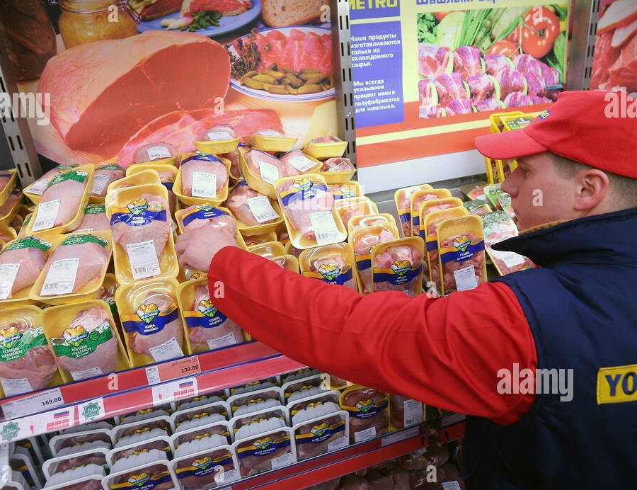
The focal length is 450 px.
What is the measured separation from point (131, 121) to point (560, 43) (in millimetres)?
2223

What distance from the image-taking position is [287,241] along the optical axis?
1.68 metres

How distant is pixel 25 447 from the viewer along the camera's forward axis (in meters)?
1.49

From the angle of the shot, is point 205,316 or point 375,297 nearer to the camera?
point 375,297

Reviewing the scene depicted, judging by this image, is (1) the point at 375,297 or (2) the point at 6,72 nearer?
(1) the point at 375,297

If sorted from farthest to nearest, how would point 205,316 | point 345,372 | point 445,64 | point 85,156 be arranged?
point 445,64 → point 85,156 → point 205,316 → point 345,372

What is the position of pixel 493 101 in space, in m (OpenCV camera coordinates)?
(0.94, -0.77, 2.39)

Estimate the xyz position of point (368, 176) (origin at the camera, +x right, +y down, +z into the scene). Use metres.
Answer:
(0.26, -0.35, 2.33)

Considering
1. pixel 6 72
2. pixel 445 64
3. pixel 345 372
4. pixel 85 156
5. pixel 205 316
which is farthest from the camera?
pixel 445 64

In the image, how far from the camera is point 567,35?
7.79 ft

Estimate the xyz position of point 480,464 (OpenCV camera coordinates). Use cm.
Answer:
(46, 63, 131)

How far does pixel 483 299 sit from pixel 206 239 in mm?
731

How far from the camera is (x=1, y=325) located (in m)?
1.24

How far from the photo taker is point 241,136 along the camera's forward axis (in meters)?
2.01

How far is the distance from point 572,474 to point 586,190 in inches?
26.0

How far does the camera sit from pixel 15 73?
167 centimetres

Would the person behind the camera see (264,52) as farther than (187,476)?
Yes

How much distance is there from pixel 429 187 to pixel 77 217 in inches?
53.0

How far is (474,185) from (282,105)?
118 centimetres

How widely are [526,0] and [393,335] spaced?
2.15m

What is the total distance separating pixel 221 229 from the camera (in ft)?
4.66

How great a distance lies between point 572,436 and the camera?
1.00 metres

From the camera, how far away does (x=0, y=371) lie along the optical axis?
1.20m
